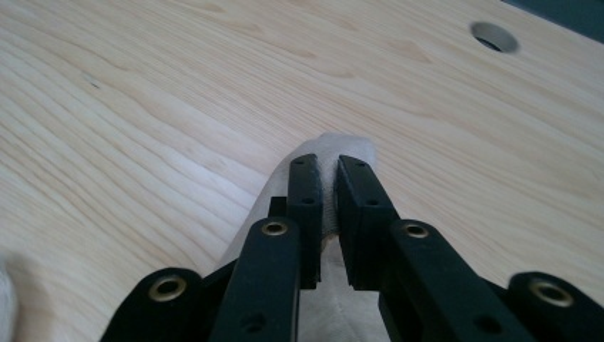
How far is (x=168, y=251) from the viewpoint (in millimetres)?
140

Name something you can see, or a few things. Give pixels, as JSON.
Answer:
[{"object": "beige sock", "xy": [335, 151]}]

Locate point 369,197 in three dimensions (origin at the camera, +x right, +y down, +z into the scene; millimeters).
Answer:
(18, 7, 80)

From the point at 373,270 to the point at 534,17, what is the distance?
40.5cm

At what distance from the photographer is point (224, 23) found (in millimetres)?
238

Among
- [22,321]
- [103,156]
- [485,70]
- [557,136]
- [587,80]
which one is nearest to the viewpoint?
[22,321]

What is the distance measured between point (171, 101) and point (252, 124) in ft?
0.17

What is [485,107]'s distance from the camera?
0.24 m

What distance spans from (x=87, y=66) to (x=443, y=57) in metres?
0.27

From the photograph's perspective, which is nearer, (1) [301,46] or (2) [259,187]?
(2) [259,187]

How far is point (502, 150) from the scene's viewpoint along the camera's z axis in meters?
0.21

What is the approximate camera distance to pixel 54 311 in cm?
12.1

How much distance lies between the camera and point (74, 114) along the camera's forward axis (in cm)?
17.1

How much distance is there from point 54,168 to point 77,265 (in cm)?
5.4

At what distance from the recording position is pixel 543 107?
25.1 cm

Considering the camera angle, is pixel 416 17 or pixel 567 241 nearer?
pixel 567 241

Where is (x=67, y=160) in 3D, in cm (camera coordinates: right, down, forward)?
(-11.9, -0.5, 15.6)

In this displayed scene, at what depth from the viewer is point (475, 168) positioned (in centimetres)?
20.0
